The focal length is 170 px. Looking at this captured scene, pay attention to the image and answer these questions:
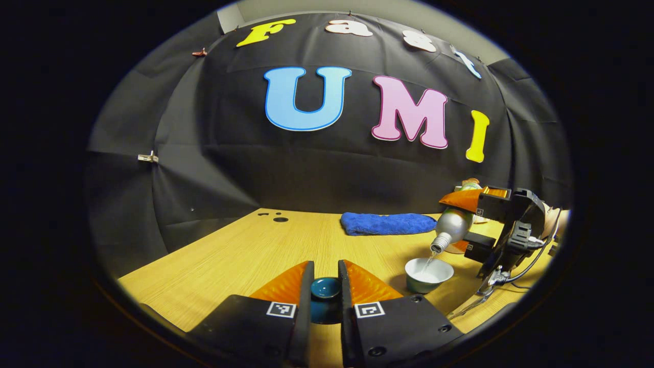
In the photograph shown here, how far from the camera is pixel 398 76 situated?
0.505m

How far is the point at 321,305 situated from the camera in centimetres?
8.1

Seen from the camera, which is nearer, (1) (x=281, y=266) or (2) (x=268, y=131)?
(1) (x=281, y=266)

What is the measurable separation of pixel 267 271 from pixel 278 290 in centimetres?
19.9

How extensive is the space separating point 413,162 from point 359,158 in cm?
23.9

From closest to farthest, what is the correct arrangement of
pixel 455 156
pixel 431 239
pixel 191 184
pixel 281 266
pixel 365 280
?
pixel 365 280 → pixel 281 266 → pixel 431 239 → pixel 191 184 → pixel 455 156

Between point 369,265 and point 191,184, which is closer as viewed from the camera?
point 369,265

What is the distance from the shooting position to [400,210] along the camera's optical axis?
673 mm

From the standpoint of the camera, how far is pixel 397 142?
58.6 centimetres

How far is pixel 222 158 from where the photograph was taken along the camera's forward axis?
1.854 ft

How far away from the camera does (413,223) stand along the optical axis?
0.508m

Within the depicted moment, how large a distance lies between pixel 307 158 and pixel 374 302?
1.914 feet

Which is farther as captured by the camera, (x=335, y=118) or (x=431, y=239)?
(x=335, y=118)

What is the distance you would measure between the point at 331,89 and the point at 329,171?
1.229 feet

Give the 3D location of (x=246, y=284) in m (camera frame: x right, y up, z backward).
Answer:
(-0.123, -0.173, -0.183)

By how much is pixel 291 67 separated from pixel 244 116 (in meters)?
0.299

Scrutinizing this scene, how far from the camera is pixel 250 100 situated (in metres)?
0.504

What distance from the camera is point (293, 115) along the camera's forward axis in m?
0.537

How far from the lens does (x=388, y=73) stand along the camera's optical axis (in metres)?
0.503

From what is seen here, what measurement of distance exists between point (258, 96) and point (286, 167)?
35.1 centimetres

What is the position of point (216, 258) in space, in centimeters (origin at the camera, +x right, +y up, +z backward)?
(-21.5, -16.2, -23.3)

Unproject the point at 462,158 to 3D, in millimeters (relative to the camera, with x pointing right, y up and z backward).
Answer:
(678, 158, -589)

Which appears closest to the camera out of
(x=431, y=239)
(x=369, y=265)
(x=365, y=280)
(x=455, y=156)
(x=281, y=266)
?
(x=365, y=280)
